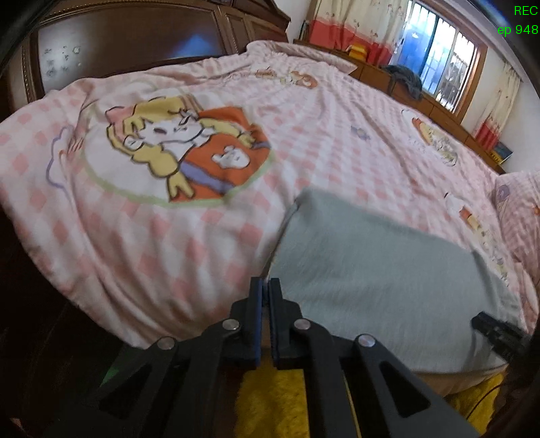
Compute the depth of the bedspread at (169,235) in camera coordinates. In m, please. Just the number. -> 0.154
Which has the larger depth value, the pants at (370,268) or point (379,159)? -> point (379,159)
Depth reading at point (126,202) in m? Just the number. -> 0.157
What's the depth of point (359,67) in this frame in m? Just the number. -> 1.486
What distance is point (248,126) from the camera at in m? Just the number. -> 0.283
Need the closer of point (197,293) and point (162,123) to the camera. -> point (197,293)
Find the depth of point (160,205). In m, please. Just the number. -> 0.163
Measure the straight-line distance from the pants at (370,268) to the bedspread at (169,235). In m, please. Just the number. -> 0.169
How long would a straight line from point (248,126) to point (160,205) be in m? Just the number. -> 0.193
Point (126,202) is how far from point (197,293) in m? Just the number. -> 0.104
